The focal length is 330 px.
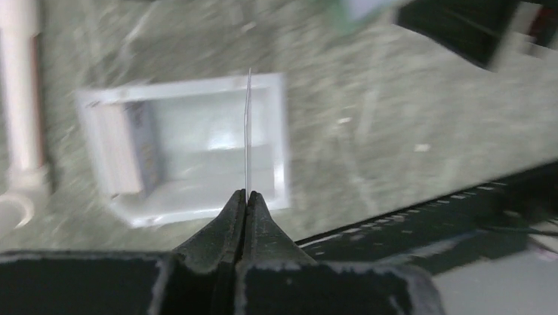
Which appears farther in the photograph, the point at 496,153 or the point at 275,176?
the point at 496,153

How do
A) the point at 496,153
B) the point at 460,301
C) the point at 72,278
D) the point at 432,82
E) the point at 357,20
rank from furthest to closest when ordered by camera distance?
1. the point at 460,301
2. the point at 496,153
3. the point at 432,82
4. the point at 357,20
5. the point at 72,278

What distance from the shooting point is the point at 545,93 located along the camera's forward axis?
15.93 inches

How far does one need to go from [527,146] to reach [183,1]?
1.454 ft

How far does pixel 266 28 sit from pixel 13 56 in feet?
0.741

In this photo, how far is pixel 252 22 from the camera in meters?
0.318

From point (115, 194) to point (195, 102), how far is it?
11.8cm

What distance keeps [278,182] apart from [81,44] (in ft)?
0.740

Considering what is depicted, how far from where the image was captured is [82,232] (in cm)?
35.5

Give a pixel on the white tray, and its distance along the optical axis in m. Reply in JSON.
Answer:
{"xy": [276, 139], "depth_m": 0.282}

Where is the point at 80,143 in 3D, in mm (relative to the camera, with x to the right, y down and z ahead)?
(-205, -14, 324)

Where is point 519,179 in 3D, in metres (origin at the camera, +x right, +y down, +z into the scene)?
(0.314, 0.029, 0.436)

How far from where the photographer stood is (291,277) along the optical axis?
0.108ft

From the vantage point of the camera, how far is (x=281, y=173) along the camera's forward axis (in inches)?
11.46

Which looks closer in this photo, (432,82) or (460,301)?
(432,82)

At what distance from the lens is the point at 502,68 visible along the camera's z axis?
383mm

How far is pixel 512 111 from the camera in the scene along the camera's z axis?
0.404 metres

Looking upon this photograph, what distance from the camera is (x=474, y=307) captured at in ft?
1.643
